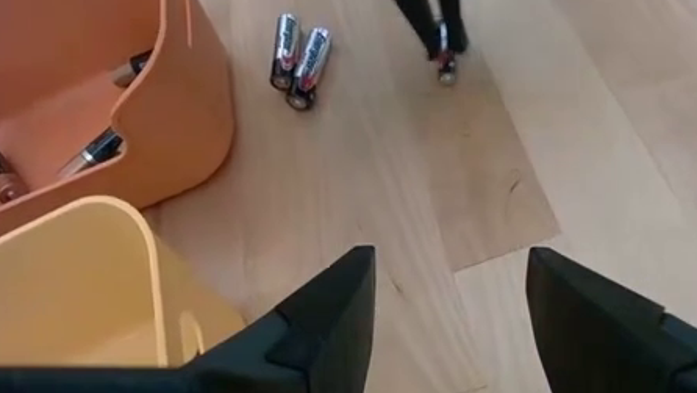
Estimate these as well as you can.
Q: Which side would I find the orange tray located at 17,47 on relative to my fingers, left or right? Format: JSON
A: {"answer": "left"}
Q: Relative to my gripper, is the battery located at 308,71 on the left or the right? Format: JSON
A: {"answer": "left"}
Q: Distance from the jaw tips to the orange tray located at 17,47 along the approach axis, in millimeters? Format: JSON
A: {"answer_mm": 214}
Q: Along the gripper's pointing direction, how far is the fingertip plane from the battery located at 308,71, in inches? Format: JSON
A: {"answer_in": 7.1}
